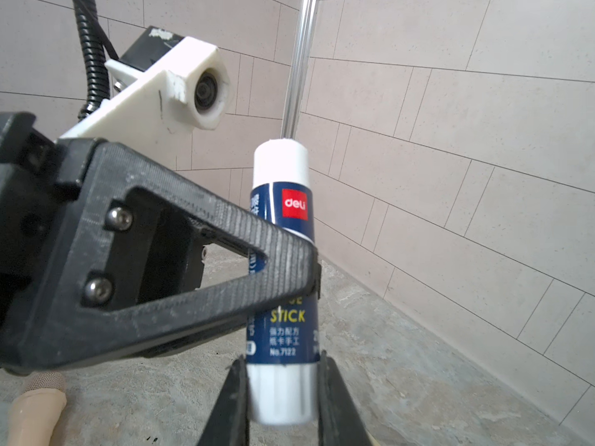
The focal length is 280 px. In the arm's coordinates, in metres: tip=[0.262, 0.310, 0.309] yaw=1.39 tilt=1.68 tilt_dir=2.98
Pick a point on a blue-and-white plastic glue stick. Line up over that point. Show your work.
Blue-and-white plastic glue stick: pixel (281, 332)
Going straight down, the gripper lands at: (282, 376)
Gap right in the picture ≈ -0.003 m
Gap up in the picture ≈ -0.001 m
Picture right, in the arm's axes = (cos(yaw), sin(yaw)) = (cos(1.39), sin(1.39)) = (0.180, 0.984)
Picture up, in the arm's axes = (-sin(yaw), cos(yaw)) = (-0.984, 0.180)
Move = gap right × picture right + gap up × picture up = -0.003 × (0.180, 0.984) + (-0.001) × (-0.984, 0.180) = (0.000, -0.003) m
New position = tip + move = (0.262, 0.310) + (0.000, -0.003) = (0.262, 0.307) m
Distance to move = √(0.000² + (-0.003)²) = 0.003 m
Lined up before moving (within 0.02 m)? 0.003 < 0.02, so yes
